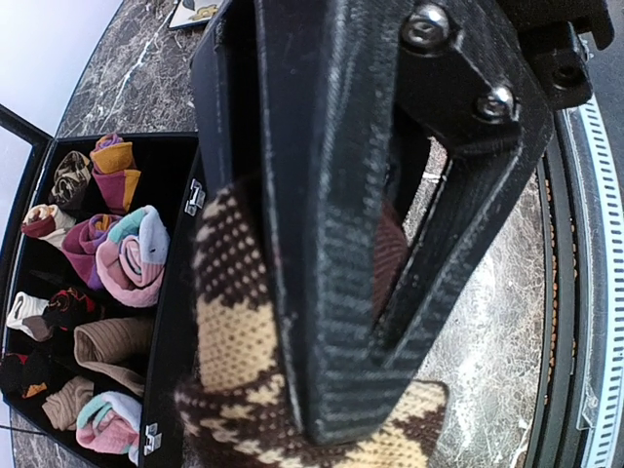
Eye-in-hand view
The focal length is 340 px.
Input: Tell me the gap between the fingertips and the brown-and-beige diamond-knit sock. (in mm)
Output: 65 mm
